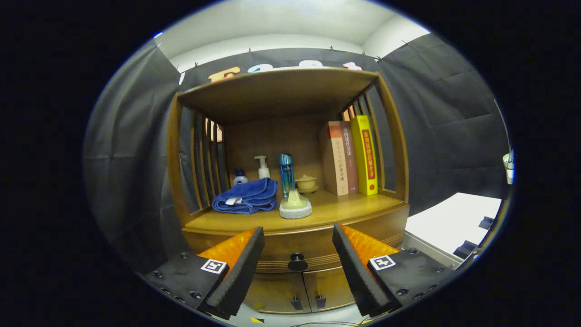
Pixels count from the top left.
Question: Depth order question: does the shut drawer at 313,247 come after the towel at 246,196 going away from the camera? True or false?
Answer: false

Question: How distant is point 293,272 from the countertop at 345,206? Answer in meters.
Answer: 0.242 metres

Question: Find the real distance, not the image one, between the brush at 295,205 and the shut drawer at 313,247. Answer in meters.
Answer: 0.124 metres

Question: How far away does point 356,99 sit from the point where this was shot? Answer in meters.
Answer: 0.487 metres

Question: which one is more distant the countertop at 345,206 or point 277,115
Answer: point 277,115

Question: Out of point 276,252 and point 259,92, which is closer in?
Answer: point 276,252

